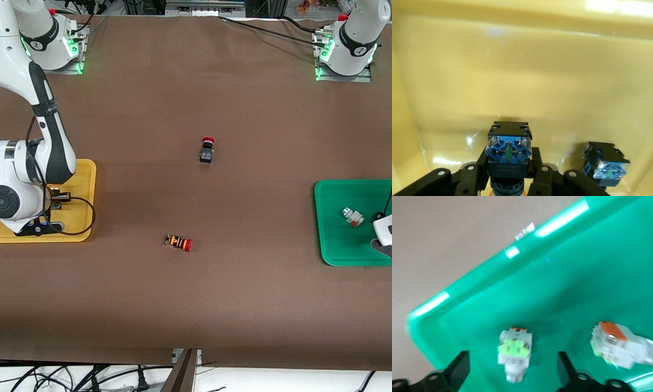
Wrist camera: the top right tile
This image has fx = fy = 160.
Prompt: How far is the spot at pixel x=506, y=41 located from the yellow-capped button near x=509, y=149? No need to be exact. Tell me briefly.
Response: roughly 88 mm

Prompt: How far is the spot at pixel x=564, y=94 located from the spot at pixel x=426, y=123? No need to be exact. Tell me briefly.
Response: roughly 140 mm

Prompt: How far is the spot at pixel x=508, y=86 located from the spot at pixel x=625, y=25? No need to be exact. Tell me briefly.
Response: roughly 111 mm

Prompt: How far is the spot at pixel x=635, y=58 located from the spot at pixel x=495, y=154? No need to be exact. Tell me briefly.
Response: roughly 151 mm

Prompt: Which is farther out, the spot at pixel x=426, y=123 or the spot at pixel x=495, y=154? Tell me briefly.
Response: The spot at pixel x=426, y=123 is farther.

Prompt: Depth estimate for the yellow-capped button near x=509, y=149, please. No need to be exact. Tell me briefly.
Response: Estimated at 130 mm.

